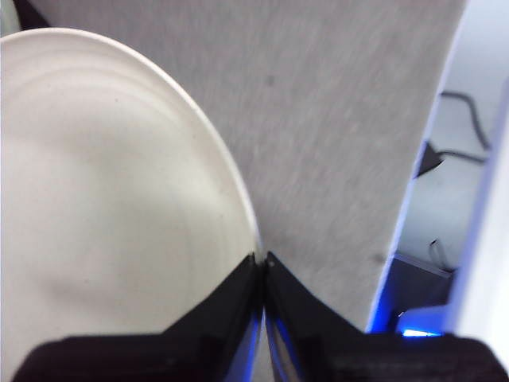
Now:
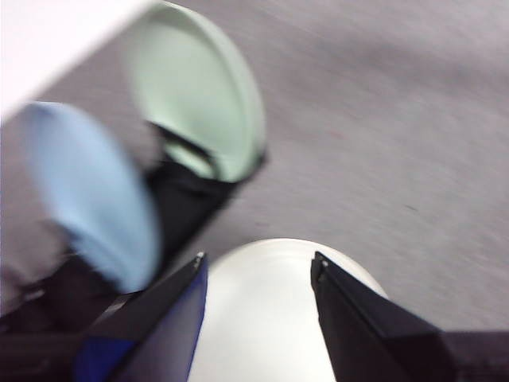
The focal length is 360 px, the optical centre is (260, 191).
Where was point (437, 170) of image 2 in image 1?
[302, 26]
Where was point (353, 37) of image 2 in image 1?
out of view
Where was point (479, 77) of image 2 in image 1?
out of view
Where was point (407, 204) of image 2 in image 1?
[271, 79]
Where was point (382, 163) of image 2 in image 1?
[233, 27]
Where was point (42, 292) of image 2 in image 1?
out of view
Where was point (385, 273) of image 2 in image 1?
[254, 176]
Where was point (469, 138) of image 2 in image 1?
out of view
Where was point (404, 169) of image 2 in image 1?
[262, 30]
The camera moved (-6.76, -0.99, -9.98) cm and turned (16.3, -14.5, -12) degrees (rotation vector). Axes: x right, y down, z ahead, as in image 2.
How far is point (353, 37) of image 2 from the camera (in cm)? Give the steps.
Match in image 1: out of view, so can't triangulate
Depth by eye ≈ 59.1 cm
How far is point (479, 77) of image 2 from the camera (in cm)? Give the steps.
Match in image 1: out of view, so can't triangulate
Depth by eye ≈ 49.1 cm
